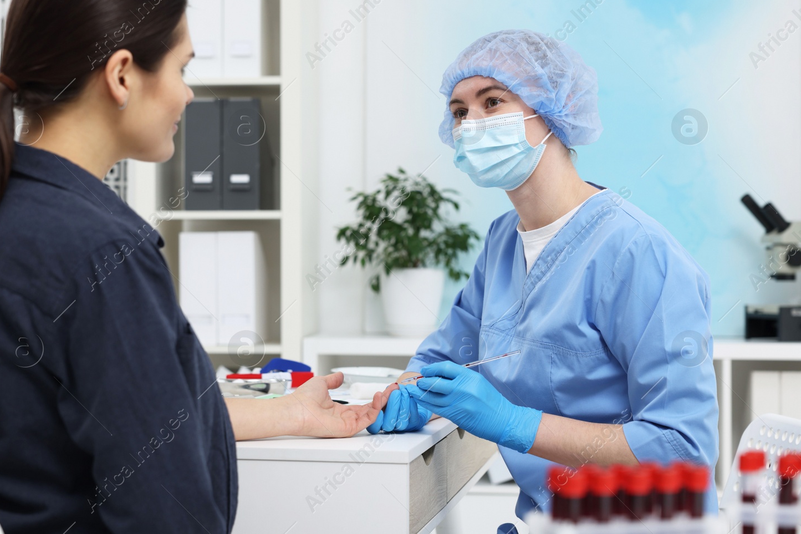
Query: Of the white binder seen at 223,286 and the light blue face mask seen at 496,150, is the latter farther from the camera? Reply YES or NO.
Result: NO
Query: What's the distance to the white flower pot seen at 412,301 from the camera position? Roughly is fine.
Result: Approximately 285 cm
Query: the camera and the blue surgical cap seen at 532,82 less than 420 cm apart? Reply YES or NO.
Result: YES
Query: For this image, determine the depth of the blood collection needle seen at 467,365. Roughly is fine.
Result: Approximately 188 cm
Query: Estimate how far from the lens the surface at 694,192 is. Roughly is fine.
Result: Approximately 295 cm
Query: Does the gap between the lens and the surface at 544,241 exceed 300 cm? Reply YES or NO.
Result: NO
